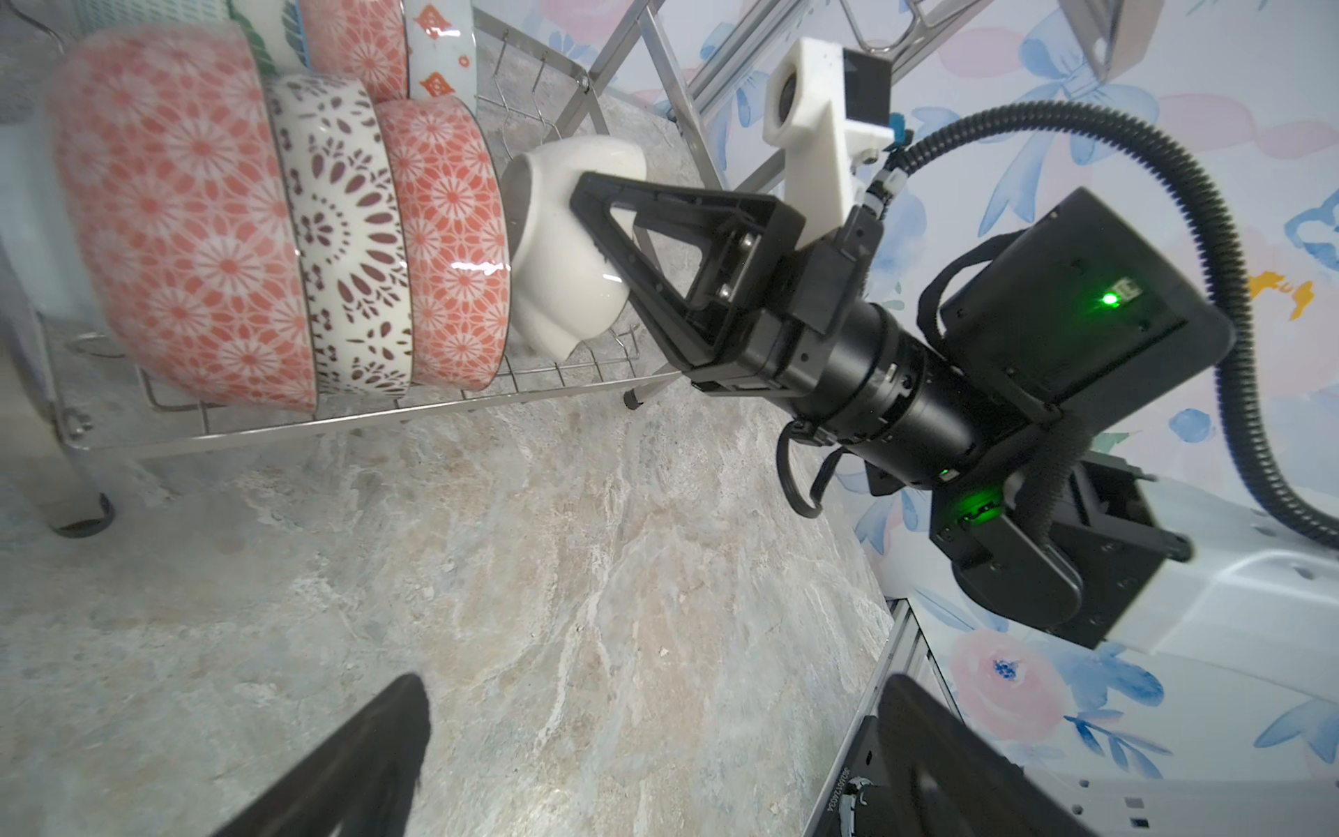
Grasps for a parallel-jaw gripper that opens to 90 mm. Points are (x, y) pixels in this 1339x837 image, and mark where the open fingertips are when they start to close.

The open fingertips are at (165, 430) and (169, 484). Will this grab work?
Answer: Yes

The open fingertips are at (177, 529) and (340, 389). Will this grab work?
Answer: Yes

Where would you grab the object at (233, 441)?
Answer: [[234, 422], [241, 492]]

